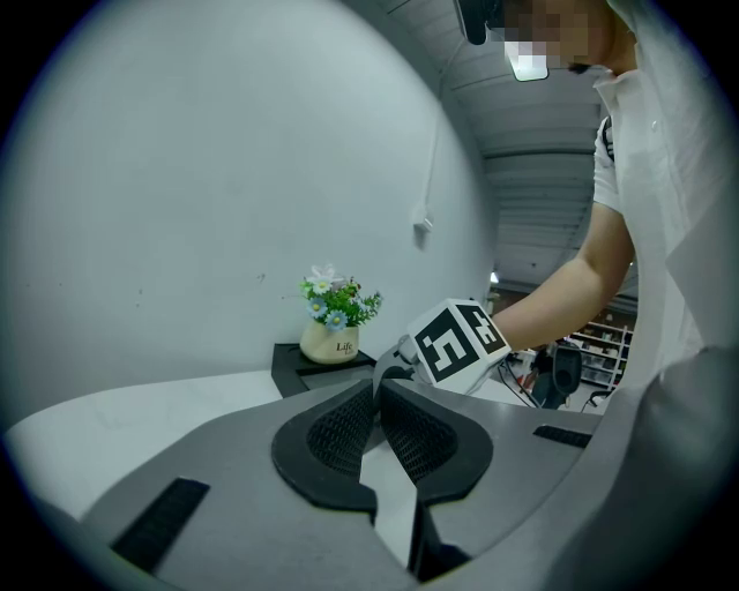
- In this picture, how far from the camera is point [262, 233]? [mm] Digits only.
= 323
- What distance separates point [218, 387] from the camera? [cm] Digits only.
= 24.7
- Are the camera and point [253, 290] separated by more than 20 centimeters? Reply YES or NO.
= YES
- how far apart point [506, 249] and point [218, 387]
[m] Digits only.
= 4.413
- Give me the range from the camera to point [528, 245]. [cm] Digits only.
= 258.7
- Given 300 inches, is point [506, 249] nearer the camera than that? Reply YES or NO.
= YES
